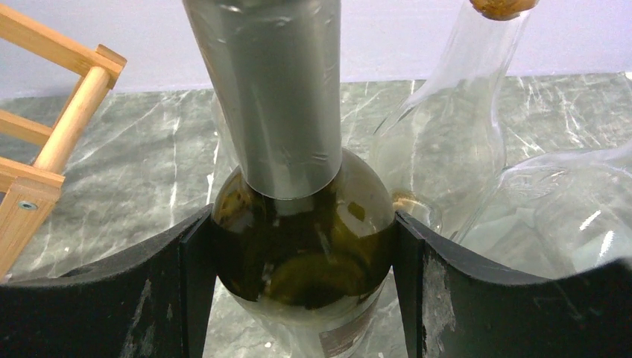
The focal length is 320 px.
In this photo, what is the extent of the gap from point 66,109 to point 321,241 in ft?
0.664

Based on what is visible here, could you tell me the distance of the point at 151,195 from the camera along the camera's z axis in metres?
0.357

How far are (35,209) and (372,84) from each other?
407 mm

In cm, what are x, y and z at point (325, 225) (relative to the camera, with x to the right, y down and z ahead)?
(0.1, 1.5, 10.0)

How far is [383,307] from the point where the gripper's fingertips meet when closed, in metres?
0.176

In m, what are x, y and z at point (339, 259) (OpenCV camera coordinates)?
(0.006, 0.026, 0.103)

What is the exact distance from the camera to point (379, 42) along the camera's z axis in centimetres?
43.8

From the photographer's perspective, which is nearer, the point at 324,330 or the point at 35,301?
the point at 35,301

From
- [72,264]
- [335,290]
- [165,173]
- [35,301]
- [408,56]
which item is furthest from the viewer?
[408,56]

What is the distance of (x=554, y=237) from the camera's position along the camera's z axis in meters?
0.325

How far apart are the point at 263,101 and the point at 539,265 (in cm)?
33.9

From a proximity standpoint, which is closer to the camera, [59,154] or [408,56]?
[59,154]

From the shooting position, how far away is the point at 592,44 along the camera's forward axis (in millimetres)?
457

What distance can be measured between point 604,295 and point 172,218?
1.174 feet

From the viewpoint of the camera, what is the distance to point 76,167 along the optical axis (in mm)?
381

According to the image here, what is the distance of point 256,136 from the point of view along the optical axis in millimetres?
80

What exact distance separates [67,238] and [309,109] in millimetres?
365

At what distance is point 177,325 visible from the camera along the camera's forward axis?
0.315 ft

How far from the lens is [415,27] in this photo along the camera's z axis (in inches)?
16.70

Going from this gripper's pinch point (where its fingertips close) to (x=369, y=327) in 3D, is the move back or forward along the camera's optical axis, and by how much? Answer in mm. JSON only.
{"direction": "forward", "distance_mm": 125}

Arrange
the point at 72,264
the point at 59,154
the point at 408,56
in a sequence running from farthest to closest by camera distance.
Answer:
1. the point at 408,56
2. the point at 72,264
3. the point at 59,154

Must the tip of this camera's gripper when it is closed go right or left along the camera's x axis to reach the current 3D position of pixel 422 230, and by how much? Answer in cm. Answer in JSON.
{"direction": "right", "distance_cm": 4.0}

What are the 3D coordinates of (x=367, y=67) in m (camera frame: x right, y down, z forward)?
(0.067, -0.159, 0.468)

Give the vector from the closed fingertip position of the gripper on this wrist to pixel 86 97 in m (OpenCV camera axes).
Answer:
(-0.151, -0.072, 0.064)

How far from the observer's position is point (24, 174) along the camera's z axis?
16.3 cm

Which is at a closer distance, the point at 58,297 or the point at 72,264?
the point at 58,297

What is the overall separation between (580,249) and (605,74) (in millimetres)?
335
